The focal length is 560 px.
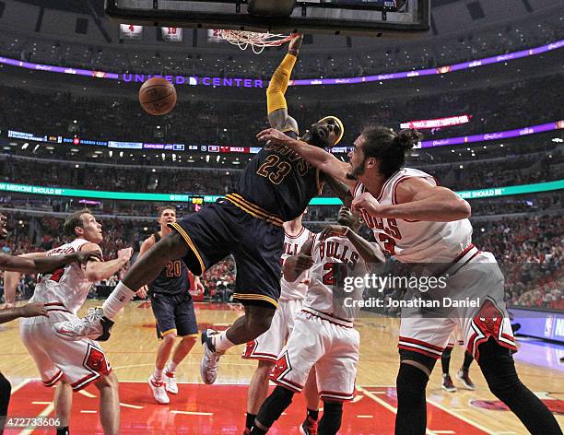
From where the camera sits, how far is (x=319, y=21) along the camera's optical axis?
4.26m

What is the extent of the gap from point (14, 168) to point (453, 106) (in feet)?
86.9

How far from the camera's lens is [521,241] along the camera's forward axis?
25.3 metres

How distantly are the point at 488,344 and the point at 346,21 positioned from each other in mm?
2573

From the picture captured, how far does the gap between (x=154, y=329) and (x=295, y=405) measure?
8.65 metres

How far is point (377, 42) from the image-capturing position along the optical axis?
34.2 meters

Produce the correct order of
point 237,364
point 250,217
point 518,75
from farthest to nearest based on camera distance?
point 518,75, point 237,364, point 250,217

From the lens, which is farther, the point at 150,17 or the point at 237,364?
the point at 237,364

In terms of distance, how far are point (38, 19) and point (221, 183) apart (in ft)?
49.6

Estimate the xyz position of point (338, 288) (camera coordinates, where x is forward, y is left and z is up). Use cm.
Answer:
(445, -45, -57)

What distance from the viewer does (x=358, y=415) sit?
18.7 ft

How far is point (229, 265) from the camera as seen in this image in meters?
31.1

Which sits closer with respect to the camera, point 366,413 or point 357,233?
point 357,233

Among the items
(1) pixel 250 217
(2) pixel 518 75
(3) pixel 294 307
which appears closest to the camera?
(1) pixel 250 217

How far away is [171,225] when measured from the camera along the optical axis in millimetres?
3789

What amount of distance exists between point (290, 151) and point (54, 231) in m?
31.9

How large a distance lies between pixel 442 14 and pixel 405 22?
30624 millimetres

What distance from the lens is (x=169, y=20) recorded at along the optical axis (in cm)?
410

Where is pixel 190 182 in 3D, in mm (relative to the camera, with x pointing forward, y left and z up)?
(36531, 6034, 2274)

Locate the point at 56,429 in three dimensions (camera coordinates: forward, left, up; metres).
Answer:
(4.46, 1.81, -1.70)

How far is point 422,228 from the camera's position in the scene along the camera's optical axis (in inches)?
132

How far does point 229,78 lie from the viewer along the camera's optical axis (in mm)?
35312

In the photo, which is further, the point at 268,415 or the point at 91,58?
the point at 91,58
